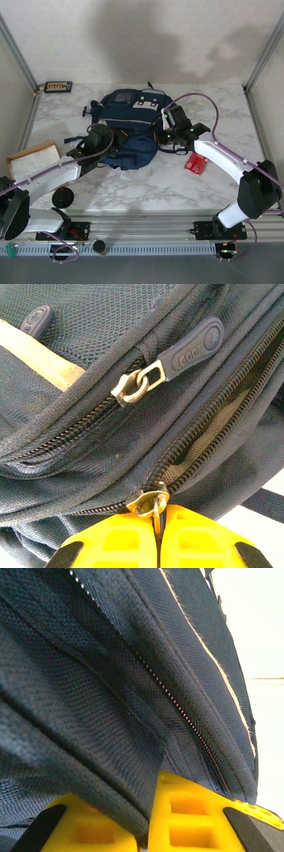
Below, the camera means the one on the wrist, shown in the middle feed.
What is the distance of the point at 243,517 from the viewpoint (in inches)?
8.04

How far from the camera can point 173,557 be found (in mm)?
57

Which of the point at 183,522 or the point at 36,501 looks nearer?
the point at 183,522

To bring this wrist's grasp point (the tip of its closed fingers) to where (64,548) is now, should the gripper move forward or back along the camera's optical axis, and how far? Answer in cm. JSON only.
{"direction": "back", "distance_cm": 3.0}

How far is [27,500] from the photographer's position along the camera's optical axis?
0.112m

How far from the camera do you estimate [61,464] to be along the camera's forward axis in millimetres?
109

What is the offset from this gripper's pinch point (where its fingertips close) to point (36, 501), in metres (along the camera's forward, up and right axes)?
(0.018, 0.002, -0.056)

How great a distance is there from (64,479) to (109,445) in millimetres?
26

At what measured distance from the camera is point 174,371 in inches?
4.16

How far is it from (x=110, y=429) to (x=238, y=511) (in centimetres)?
16.2

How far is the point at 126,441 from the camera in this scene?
0.111 meters

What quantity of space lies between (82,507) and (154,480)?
0.115 ft

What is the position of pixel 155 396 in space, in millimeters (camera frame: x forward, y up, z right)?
(115, 14, 7)

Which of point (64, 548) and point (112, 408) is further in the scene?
point (112, 408)

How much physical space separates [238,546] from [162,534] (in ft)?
0.073

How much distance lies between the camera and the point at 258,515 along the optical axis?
0.657 ft

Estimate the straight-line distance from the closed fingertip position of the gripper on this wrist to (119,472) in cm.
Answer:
2.6

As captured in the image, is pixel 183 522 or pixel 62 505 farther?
pixel 62 505

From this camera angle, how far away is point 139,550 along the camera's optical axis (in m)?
0.060

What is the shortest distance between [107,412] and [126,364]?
0.078 feet

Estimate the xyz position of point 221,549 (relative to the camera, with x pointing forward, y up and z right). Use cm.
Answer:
(5.9, -3.3, 2.1)

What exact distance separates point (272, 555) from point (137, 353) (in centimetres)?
20.3

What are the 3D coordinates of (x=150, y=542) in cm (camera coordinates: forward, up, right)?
(6.3, -3.2, 0.2)

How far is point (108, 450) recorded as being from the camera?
0.364 feet
